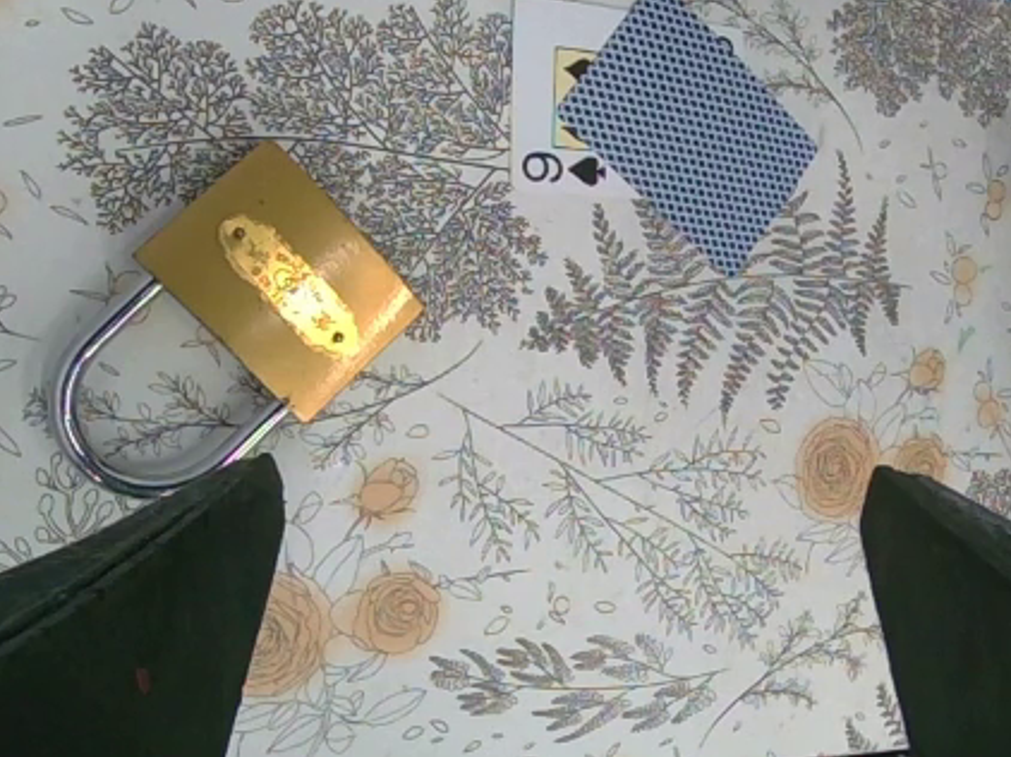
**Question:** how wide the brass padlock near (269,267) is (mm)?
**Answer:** 53 millimetres

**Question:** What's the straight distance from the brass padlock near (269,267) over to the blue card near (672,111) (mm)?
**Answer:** 149 millimetres

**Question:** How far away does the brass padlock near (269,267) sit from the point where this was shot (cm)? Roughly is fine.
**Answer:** 28 centimetres

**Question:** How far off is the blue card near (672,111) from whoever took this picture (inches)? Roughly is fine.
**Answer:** 14 inches

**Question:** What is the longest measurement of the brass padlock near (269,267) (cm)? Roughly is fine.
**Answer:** 10 centimetres

